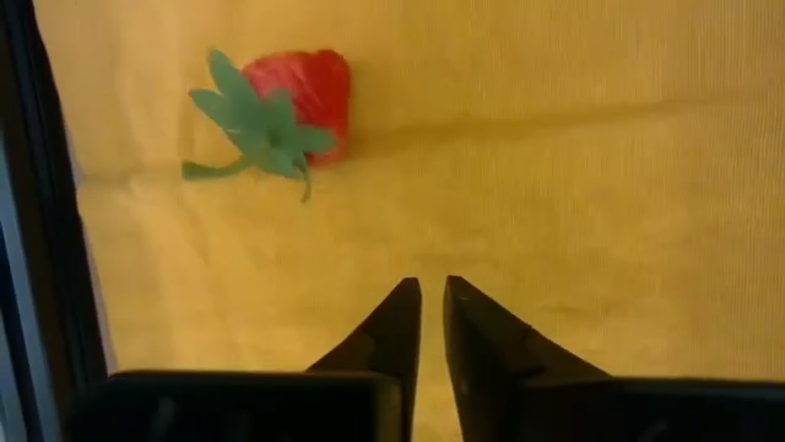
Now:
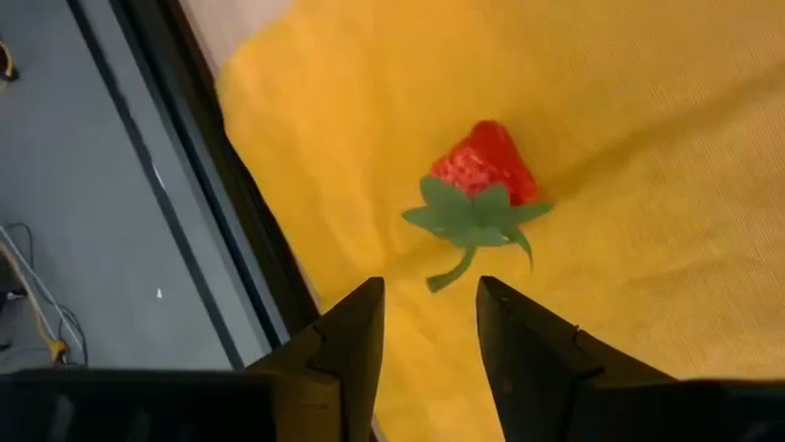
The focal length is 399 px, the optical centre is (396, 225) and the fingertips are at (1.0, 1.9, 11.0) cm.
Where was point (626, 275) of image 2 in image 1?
[411, 244]
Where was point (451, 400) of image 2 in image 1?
[203, 329]
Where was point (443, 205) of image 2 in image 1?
[237, 101]
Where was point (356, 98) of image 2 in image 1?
out of view
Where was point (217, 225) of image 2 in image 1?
out of view
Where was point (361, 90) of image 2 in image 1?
out of view
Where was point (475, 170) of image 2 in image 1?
[289, 80]
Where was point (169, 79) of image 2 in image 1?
out of view
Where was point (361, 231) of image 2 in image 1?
[160, 116]
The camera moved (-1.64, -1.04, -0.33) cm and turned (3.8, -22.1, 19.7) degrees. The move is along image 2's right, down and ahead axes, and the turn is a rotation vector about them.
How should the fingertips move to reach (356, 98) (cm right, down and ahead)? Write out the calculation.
Same point in image 1: out of view, so can't triangulate
Estimated depth ≈ 15.1 cm
Right of the camera = (x − centre x) × depth / focal length = (356 − 396) × 15.1 / 399 = -1.5 cm
Down from the camera = (y − centre y) × depth / focal length = (98 − 225) × 15.1 / 399 = -4.8 cm
Offset = (right, down, depth) − fingertips = (-1.5, -4.8, 15.1) − (1.0, 1.9, 11.0) = (-2.5, -6.7, 4.1) cm
Between the fingers? no
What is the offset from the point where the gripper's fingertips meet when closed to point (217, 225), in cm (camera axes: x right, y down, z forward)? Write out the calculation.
Same point in image 1: out of view, so can't triangulate
Estimated depth ≈ 17.7 cm
Right of the camera = (x − centre x) × depth / focal length = (217 − 396) × 17.7 / 399 = -7.9 cm
Down from the camera = (y − centre y) × depth / focal length = (225 − 225) × 17.7 / 399 = 0.0 cm
Offset = (right, down, depth) − fingertips = (-7.9, 0.0, 17.7) − (1.0, 1.9, 11.0) = (-8.9, -1.9, 6.7) cm
Between the fingers? no
